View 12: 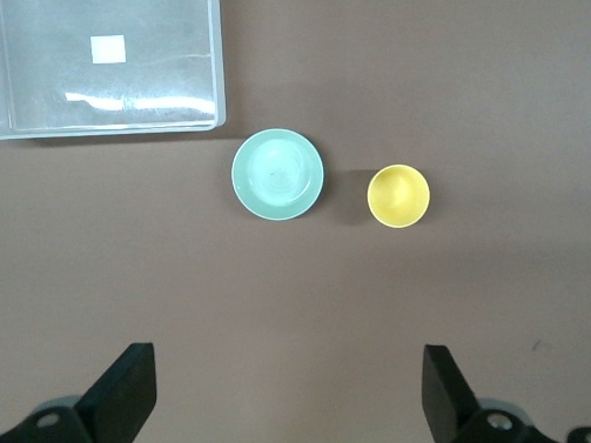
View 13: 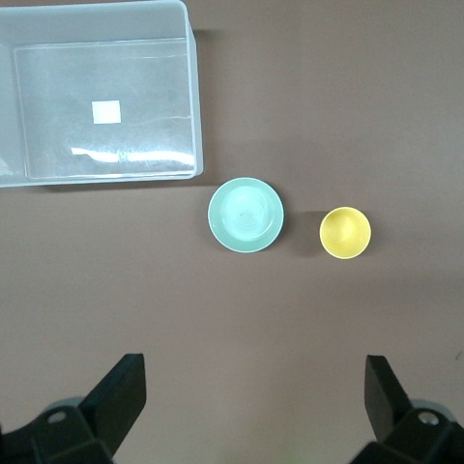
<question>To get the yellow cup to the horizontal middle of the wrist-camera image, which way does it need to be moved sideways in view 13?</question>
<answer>left</answer>
